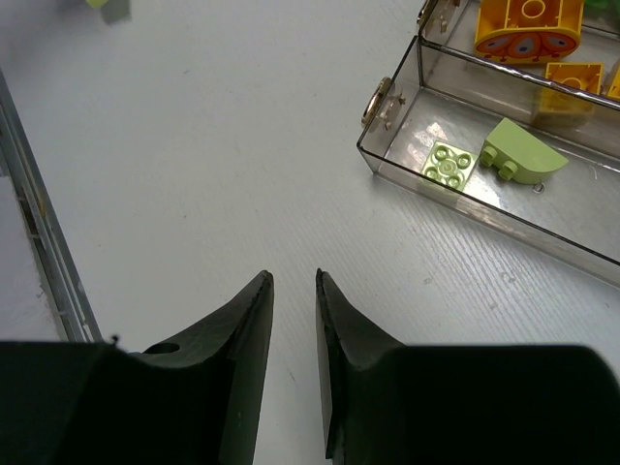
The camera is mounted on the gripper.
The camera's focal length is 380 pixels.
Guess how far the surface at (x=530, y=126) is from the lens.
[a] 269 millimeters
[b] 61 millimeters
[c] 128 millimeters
[a]
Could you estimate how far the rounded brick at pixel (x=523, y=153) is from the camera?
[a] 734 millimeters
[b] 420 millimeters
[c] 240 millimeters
[c]
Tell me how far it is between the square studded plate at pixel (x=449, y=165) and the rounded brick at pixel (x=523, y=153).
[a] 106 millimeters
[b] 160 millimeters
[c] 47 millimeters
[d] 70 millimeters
[c]
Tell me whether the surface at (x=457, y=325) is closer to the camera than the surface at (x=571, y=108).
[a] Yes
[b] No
[b]
